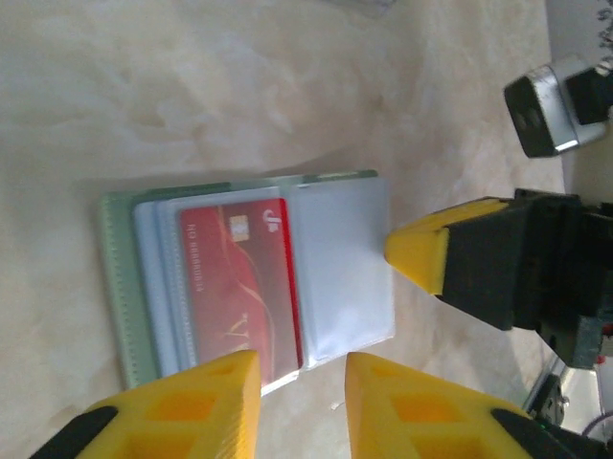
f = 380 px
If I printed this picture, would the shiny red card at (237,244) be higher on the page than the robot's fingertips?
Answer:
yes
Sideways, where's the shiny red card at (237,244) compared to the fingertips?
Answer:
29 millimetres to the left
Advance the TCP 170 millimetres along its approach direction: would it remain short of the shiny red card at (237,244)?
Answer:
no
